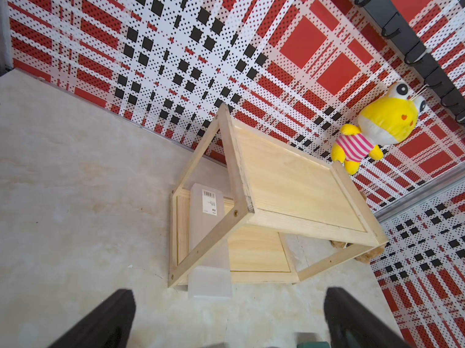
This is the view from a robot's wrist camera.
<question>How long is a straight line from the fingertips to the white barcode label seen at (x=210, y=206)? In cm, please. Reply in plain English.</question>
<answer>From the end effector fingertips to the white barcode label seen at (x=210, y=206) it is 33.5 cm.</answer>
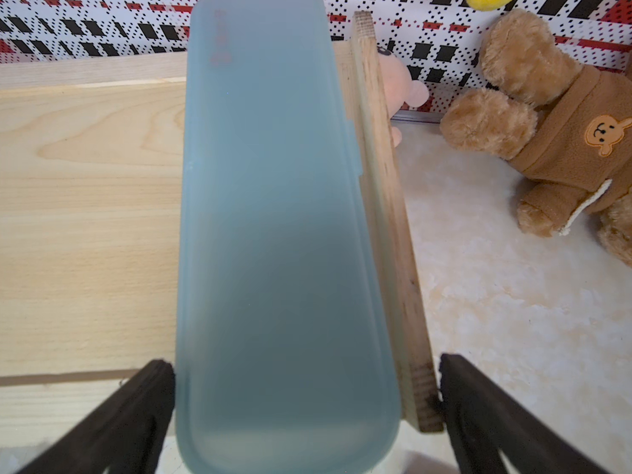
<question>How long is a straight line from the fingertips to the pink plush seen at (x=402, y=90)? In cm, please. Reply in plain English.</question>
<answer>From the end effector fingertips to the pink plush seen at (x=402, y=90) it is 33.9 cm.</answer>
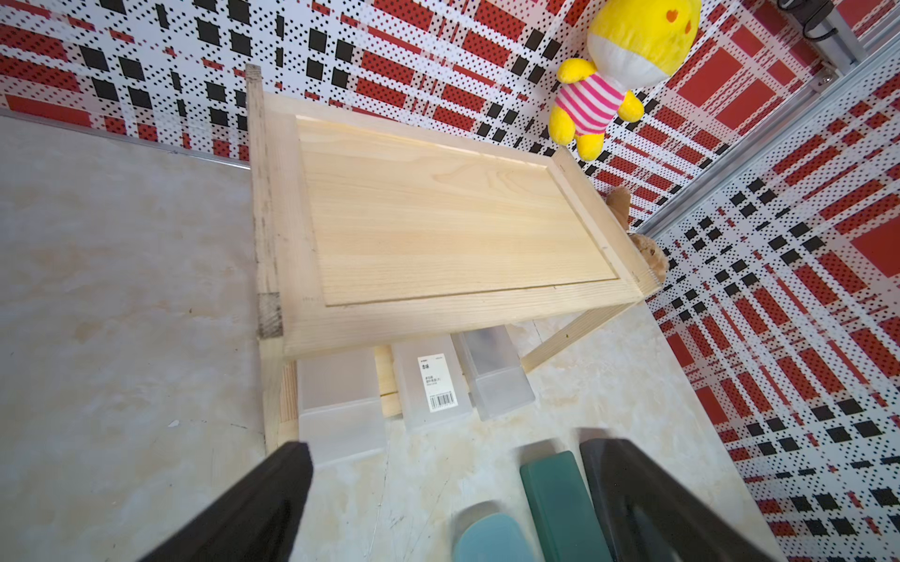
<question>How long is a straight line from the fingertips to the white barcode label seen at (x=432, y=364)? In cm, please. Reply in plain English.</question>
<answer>From the end effector fingertips to the white barcode label seen at (x=432, y=364) it is 25.9 cm.</answer>
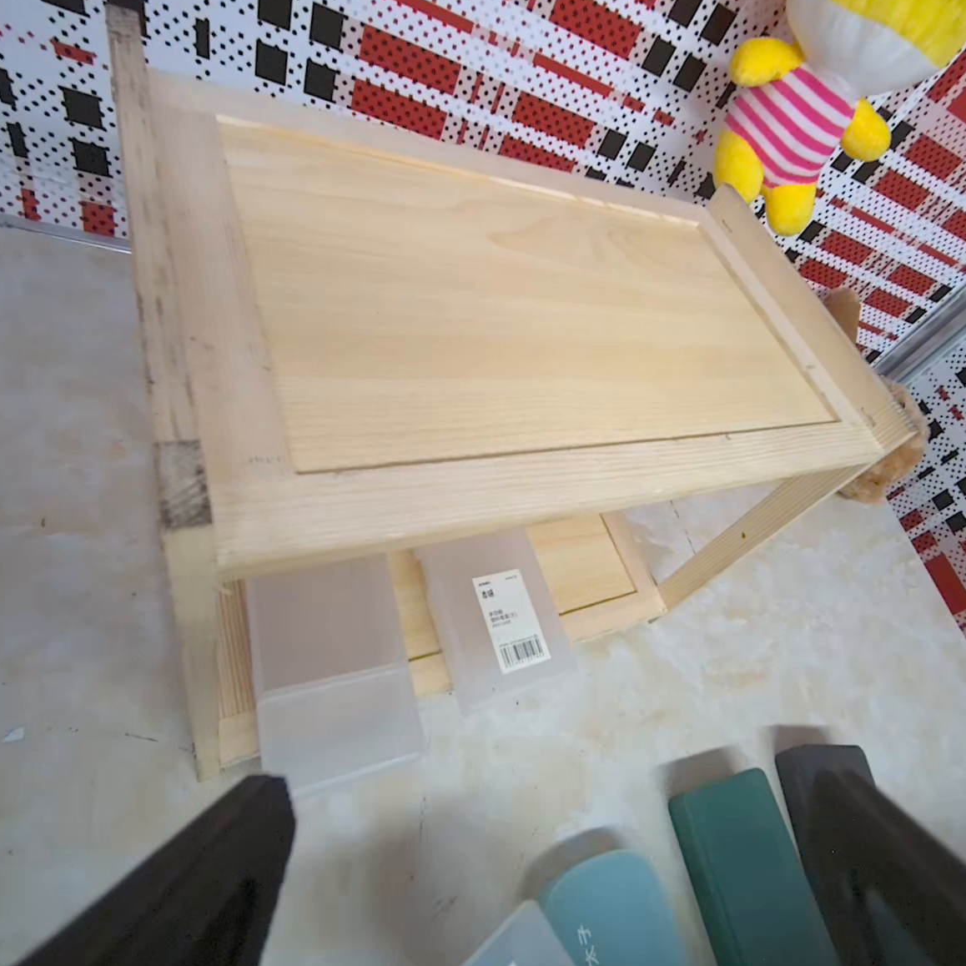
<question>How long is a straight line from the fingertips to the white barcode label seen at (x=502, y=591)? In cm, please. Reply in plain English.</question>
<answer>From the end effector fingertips to the white barcode label seen at (x=502, y=591) it is 24.8 cm.</answer>
